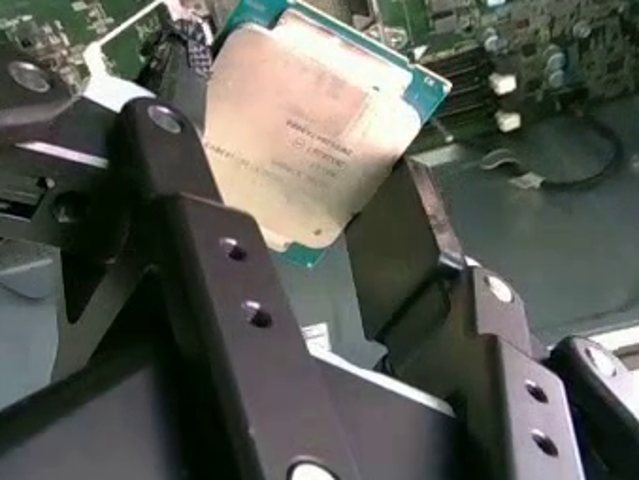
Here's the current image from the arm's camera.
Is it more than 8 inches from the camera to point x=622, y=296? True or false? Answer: True
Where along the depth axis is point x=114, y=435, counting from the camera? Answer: Roughly 2.7 inches
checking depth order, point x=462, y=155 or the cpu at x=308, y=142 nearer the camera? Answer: The cpu at x=308, y=142
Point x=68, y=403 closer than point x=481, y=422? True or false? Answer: True
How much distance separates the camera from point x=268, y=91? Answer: Roughly 5.7 inches
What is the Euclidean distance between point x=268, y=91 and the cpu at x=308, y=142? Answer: Roughly 0.6 inches
